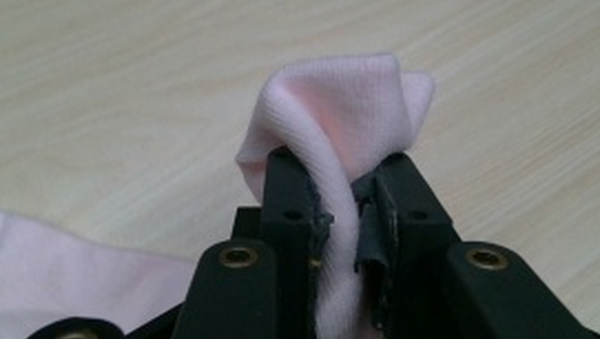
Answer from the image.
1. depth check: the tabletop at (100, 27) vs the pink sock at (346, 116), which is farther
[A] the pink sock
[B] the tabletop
[B]
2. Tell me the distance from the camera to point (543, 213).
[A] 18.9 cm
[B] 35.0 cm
[A]
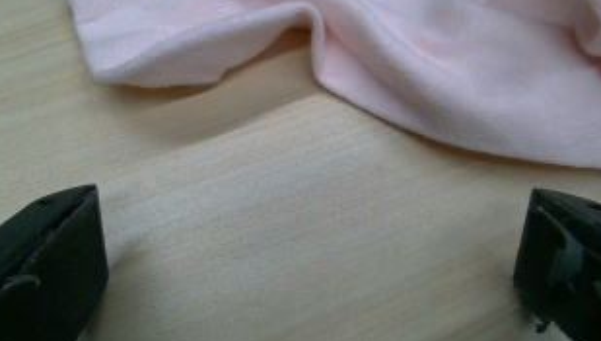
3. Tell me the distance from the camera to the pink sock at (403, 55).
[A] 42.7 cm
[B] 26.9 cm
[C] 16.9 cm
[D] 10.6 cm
[D]
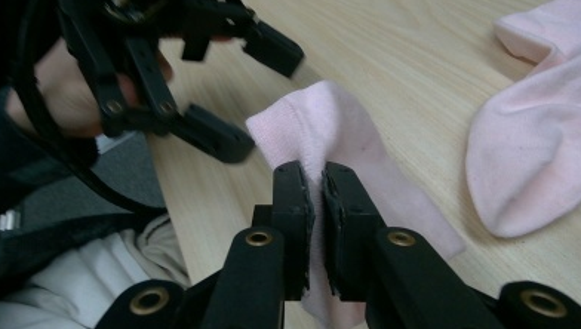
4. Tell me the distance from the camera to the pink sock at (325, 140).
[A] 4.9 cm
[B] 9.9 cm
[B]
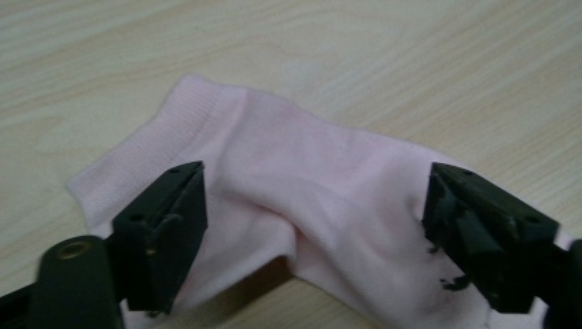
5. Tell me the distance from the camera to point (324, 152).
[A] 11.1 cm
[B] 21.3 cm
[A]
